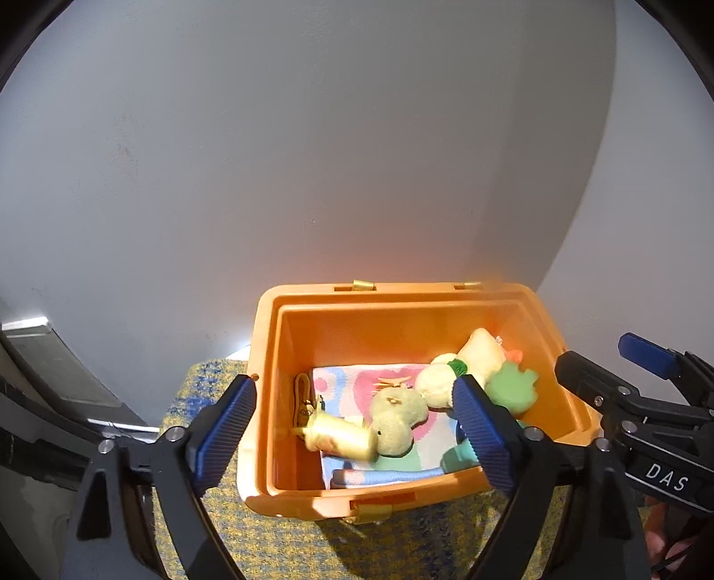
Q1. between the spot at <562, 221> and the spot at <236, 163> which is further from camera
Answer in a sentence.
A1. I think the spot at <562, 221>.

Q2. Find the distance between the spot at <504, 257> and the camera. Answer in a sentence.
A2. It's roughly 308 millimetres from the lens.

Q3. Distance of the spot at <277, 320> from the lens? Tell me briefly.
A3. Approximately 249 millimetres.

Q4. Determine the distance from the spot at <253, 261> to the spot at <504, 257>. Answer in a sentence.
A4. I'd say 301 millimetres.

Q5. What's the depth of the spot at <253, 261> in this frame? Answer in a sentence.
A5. The spot at <253, 261> sits about 295 millimetres away.

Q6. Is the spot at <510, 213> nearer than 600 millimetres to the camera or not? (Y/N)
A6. Y

